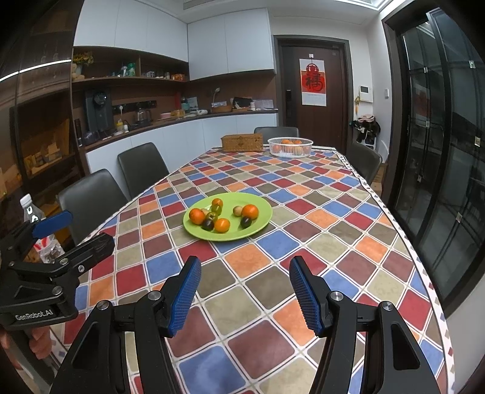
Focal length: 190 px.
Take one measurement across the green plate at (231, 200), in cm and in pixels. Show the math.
Physical span ≈ 21.6 cm
Edge pixels: (183, 222), (272, 211)
Span in pixels = √((272 − 183)² + (222 − 211)²) = 90 px
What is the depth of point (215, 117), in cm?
200.2
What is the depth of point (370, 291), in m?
0.24
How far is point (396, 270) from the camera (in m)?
0.26
